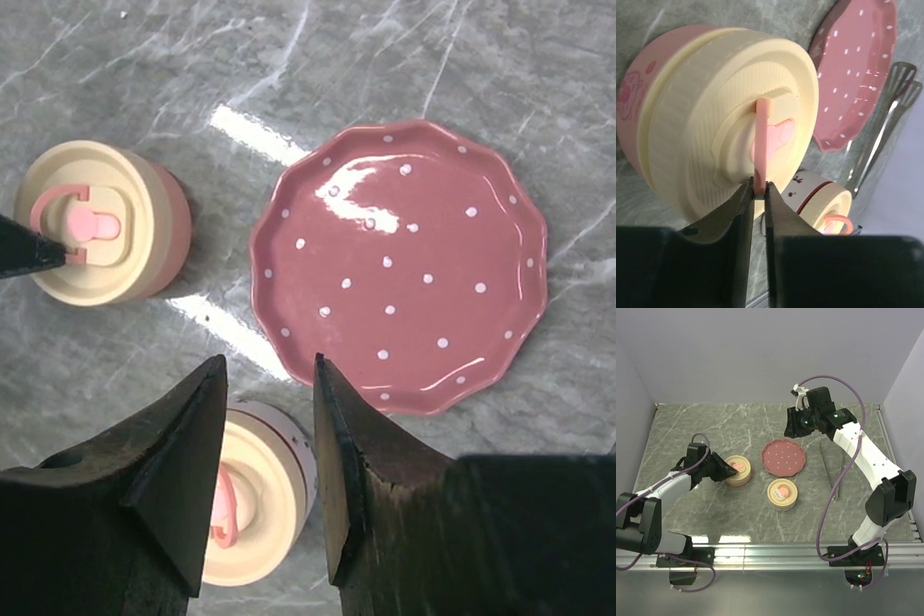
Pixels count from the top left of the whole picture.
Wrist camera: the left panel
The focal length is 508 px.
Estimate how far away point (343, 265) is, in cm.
35.8
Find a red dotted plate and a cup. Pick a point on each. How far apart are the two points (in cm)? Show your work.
Red dotted plate: at (403, 263), depth ≈ 34.6 cm
Cup: at (255, 500), depth ≈ 33.1 cm
Difference in the image plane ≈ 18.6 cm
Depth difference = 34.6 - 33.1 = 1.5 cm
Total distance = √(difference in the image plane² + depth difference²) = √(18.6² + 1.5²) = 18.7 cm
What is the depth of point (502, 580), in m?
0.030
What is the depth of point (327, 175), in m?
0.357
